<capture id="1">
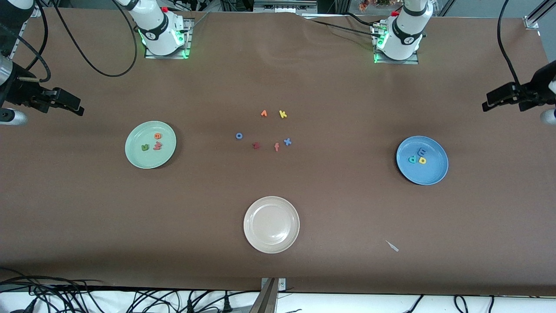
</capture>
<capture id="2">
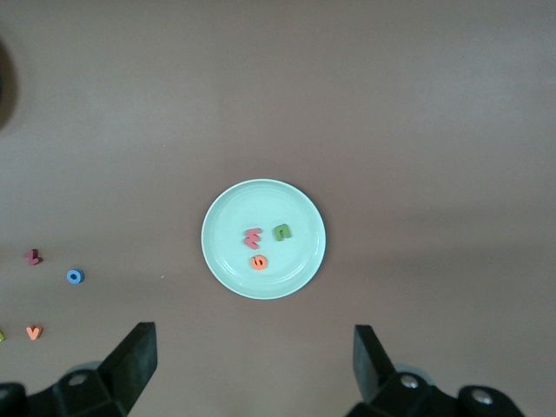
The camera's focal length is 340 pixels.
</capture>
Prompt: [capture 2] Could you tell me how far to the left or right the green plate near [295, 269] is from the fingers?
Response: Right: 40 mm

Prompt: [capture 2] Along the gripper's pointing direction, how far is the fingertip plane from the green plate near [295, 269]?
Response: 386 mm

